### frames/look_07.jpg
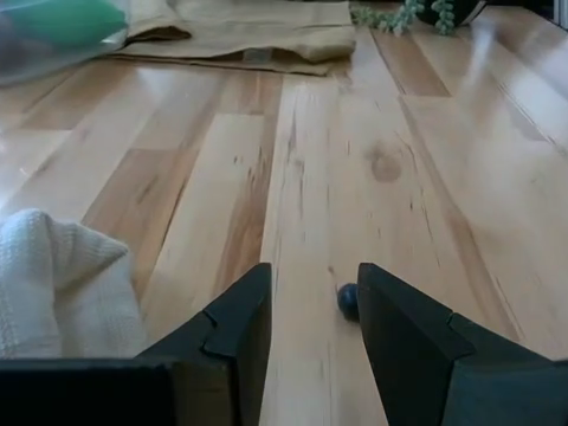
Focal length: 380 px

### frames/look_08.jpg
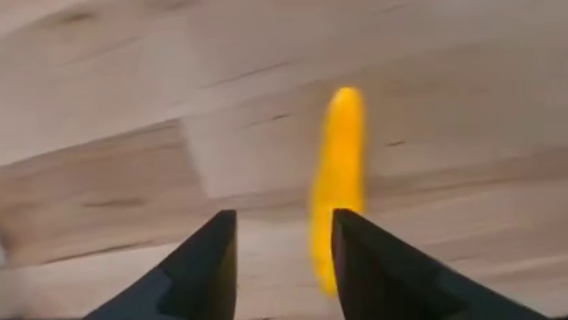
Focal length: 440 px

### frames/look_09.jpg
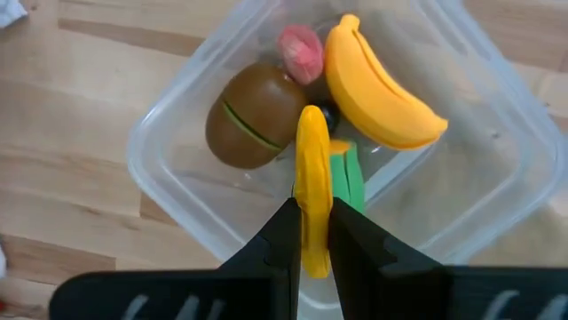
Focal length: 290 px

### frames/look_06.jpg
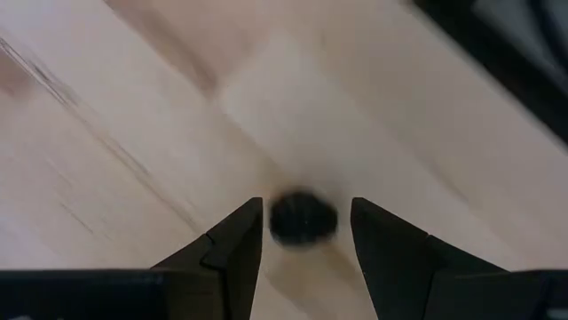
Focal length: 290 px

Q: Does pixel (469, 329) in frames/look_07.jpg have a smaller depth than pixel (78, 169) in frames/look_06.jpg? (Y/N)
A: Y
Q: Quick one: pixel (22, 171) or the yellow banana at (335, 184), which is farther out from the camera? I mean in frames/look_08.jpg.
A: pixel (22, 171)
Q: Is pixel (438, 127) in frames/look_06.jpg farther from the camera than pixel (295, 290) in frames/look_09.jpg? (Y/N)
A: Y
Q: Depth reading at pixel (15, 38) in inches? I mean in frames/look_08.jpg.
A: 5.7 in
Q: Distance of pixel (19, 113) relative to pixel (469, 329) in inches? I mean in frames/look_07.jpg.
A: 11.9 in
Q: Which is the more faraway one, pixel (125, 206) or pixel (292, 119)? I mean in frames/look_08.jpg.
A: pixel (125, 206)
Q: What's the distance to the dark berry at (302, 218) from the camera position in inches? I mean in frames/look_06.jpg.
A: 4.3 in
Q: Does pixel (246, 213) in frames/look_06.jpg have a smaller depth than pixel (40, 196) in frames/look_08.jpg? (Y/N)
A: Y
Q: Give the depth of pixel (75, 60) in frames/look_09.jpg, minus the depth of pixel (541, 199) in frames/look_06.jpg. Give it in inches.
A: 3.3 in
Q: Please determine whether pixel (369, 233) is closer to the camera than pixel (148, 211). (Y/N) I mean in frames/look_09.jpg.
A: Y
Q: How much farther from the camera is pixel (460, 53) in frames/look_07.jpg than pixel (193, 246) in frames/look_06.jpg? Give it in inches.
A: 11.9 in
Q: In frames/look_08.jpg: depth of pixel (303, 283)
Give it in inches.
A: 6.2 in
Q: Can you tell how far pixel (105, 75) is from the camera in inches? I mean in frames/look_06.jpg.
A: 4.8 in
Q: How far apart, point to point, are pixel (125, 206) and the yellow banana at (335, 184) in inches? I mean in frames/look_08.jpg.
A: 3.1 in
